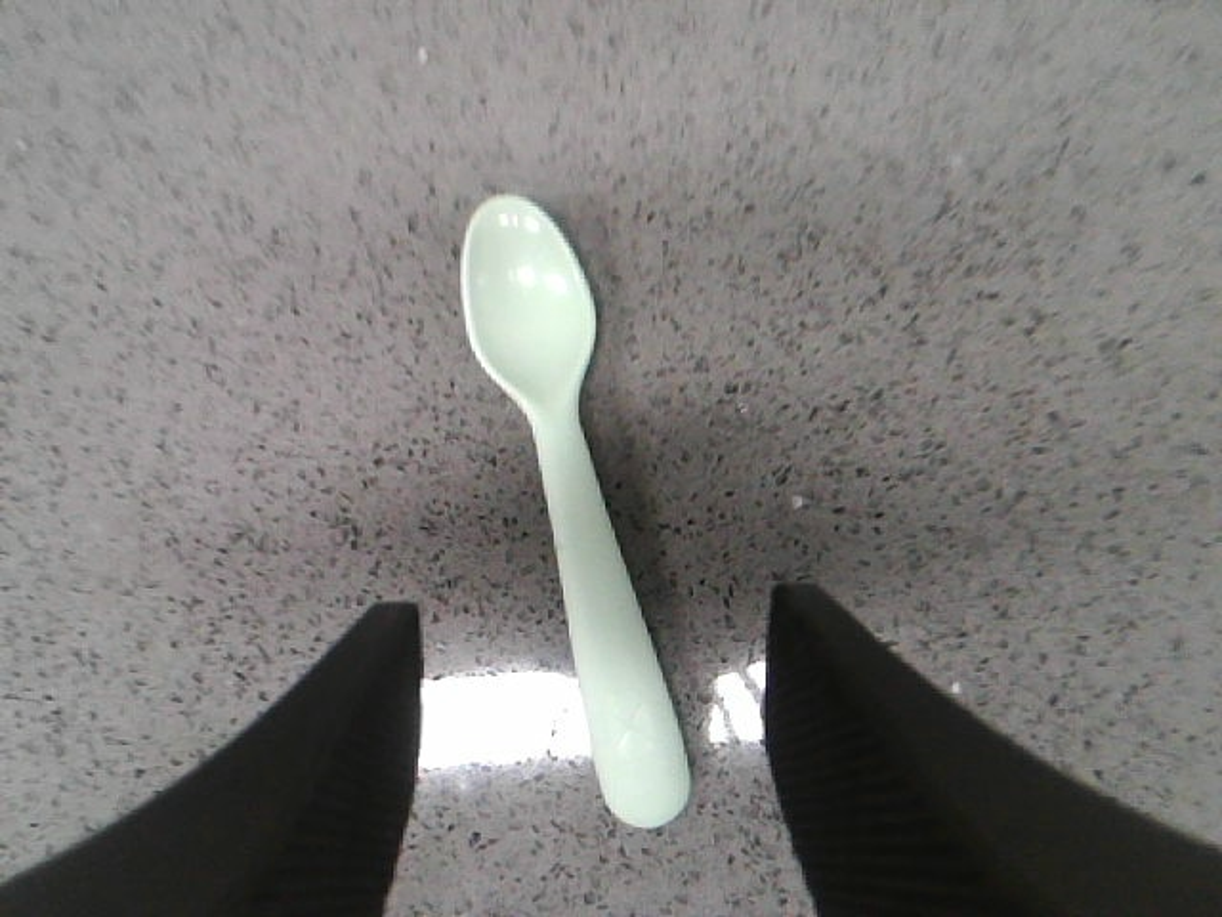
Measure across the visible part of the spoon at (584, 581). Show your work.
Real size ≈ 15.6 cm
Edges: (505, 195), (634, 826)
Size in the image = sqrt((634 - 505)^2 + (826 - 195)^2) = 644 px
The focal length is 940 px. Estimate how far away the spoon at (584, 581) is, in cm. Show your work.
Depth = focal length * real size / size in the image = 940 * 15.6 / 644 = 22.8 cm
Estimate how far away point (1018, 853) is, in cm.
6.6
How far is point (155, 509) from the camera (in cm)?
24.4
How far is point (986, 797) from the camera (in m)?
0.074
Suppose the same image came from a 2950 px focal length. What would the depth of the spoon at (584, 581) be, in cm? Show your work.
Depth = focal length * real size / size in the image = 2950 * 15.6 / 644 = 71.5 cm
